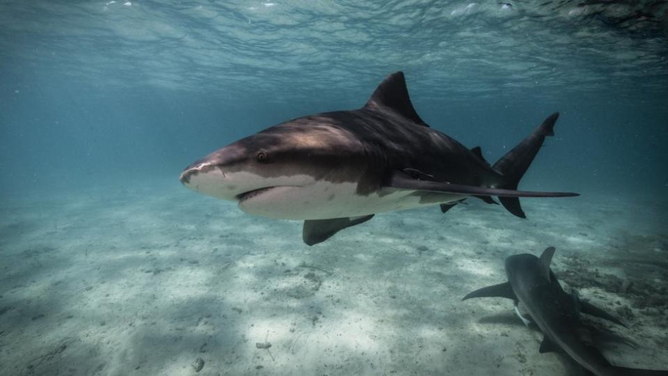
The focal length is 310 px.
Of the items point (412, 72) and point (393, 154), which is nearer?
point (393, 154)

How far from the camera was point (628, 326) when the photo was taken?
530 cm

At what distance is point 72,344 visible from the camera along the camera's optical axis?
525cm

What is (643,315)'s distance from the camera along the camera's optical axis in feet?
18.8

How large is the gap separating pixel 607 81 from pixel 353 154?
33439mm

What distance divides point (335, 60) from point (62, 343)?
23300mm

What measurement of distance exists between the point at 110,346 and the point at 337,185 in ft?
17.8

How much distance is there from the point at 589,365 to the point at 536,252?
768 centimetres

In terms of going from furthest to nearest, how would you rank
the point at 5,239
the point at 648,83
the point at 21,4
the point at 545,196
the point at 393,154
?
the point at 648,83, the point at 21,4, the point at 5,239, the point at 393,154, the point at 545,196

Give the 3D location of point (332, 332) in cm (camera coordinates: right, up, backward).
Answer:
(-2, -246, -524)

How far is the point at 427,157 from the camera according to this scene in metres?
3.31

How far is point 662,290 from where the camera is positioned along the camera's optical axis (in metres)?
6.78

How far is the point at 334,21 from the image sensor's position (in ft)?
54.0

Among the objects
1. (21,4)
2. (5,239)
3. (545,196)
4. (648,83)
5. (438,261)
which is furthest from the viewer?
(648,83)

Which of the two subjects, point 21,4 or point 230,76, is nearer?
point 21,4

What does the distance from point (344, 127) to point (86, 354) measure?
568 cm

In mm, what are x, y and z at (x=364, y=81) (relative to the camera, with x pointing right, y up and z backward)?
(3070, 10589, -30531)

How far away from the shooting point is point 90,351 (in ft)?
16.6

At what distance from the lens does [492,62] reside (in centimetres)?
2217

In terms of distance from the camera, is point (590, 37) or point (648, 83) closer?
point (590, 37)

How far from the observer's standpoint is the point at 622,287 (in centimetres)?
687

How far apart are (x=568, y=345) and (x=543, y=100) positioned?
42261 millimetres

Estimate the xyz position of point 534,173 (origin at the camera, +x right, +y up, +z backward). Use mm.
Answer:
(40376, 2879, -62156)
